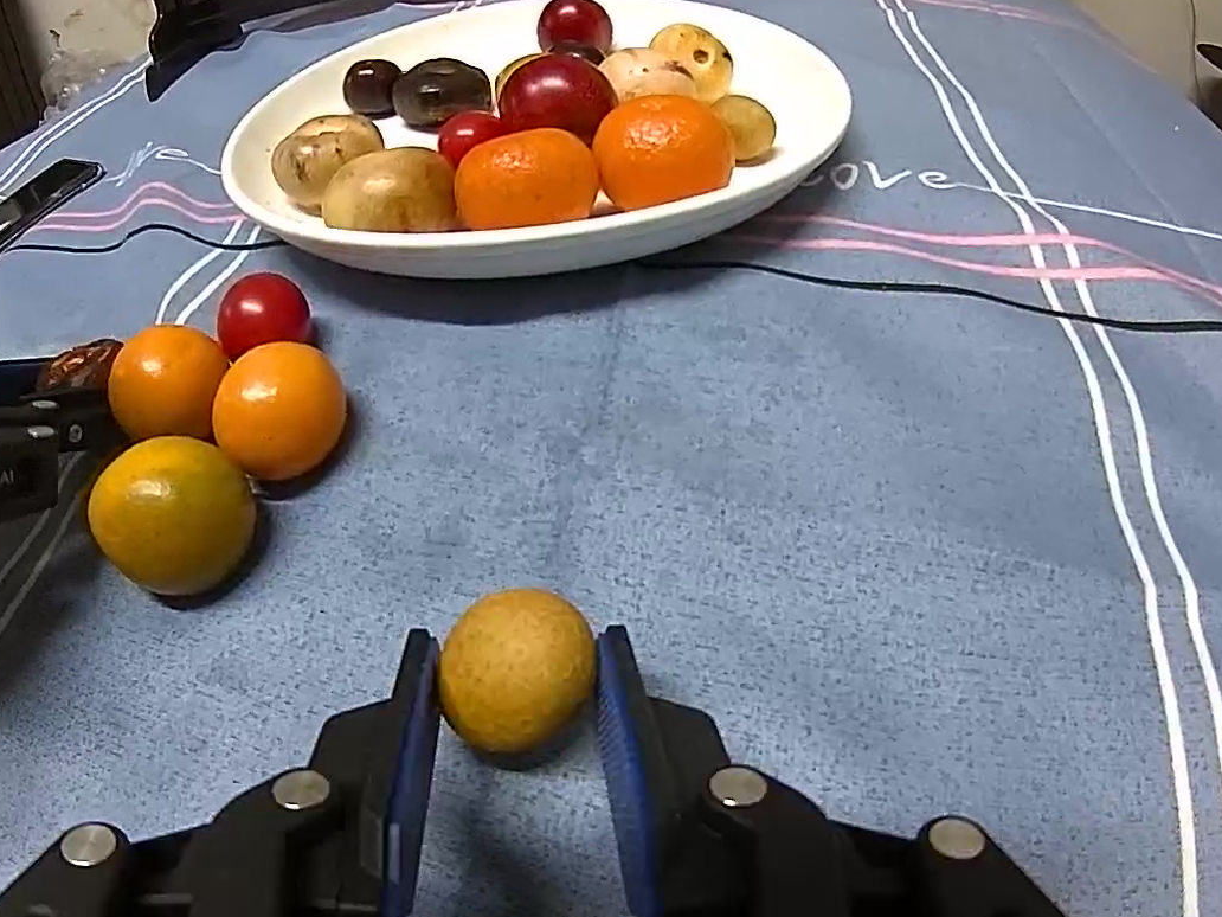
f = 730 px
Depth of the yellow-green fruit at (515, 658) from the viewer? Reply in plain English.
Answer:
Its depth is about 0.104 m.
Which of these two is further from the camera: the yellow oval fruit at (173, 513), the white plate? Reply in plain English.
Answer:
The white plate is deeper.
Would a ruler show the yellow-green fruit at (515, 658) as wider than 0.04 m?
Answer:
No.
